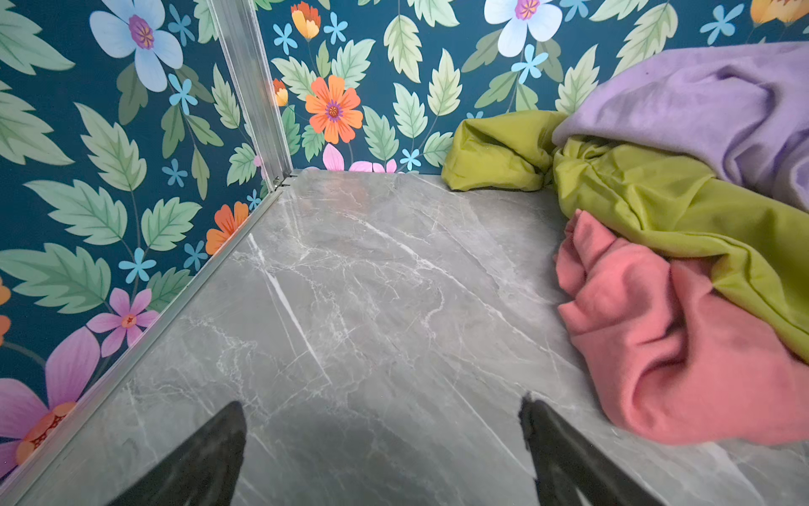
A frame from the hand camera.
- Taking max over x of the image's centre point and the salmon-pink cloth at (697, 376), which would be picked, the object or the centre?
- the object
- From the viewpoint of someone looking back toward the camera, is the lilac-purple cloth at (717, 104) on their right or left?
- left
